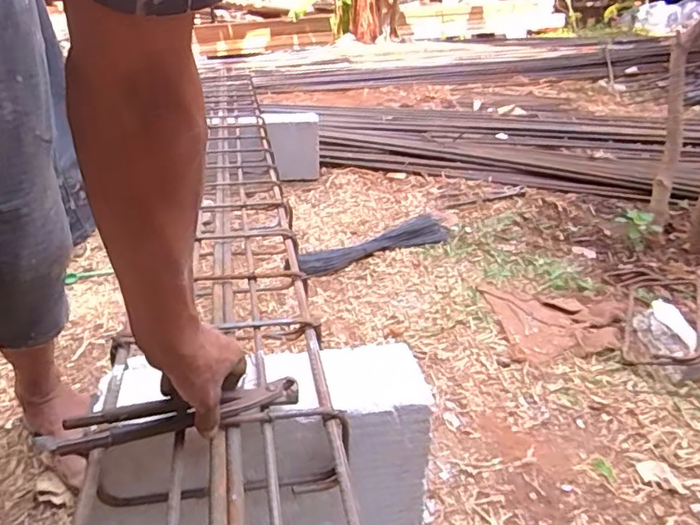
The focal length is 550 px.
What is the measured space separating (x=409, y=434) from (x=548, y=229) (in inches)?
36.18

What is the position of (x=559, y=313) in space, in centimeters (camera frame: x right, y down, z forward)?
(37.9, 8.3, 106.2)

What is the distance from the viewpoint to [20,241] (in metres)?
0.440

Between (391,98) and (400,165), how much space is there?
0.950m

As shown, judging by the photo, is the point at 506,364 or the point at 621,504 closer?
the point at 621,504

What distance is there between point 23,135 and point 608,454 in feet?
2.633

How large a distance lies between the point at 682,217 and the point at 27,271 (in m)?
1.463

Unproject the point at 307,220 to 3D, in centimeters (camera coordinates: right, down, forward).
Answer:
(-11.7, -11.8, 143.8)

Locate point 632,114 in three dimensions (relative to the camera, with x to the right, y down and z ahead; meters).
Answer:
(1.133, -0.615, 2.260)

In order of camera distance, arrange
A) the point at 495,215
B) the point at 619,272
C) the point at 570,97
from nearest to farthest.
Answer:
the point at 619,272 → the point at 495,215 → the point at 570,97

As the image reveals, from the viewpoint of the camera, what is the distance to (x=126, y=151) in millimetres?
302

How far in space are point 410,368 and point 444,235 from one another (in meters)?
0.769

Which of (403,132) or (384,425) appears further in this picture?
(403,132)

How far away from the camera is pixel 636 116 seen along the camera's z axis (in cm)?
222.8

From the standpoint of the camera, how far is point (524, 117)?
7.205 feet

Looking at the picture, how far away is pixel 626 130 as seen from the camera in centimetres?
195.7

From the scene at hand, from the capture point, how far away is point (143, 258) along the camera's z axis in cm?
35.8

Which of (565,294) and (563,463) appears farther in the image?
(565,294)

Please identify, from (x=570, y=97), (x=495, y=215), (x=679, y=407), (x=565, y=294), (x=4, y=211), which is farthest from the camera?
(x=570, y=97)

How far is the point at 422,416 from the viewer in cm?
59.5

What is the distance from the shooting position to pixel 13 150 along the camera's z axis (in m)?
0.405

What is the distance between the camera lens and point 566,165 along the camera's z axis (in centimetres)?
172.9

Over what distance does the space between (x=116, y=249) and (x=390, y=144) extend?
1551 millimetres
